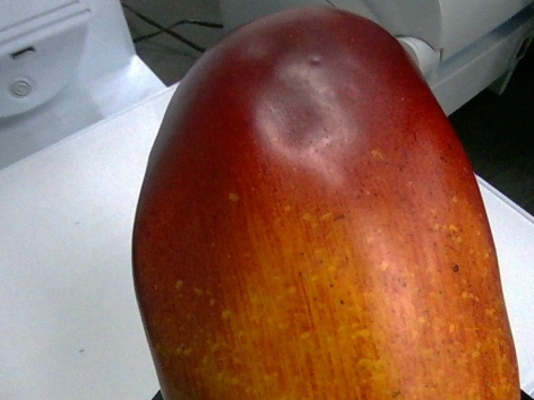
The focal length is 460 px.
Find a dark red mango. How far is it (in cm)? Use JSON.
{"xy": [333, 296], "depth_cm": 6.0}
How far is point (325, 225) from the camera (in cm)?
6.1
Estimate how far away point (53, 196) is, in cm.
27.5
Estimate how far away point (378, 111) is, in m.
0.07
